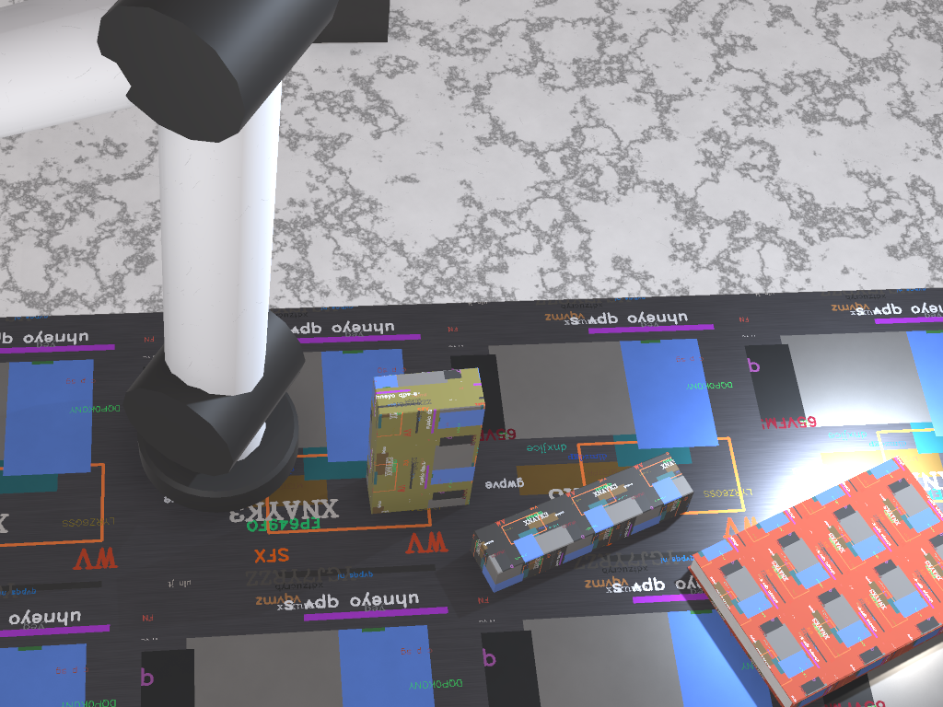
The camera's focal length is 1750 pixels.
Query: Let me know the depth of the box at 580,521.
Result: 1.55 m.
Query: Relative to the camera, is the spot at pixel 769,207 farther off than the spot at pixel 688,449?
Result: Yes.
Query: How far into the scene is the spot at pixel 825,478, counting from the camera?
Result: 1.64 m.
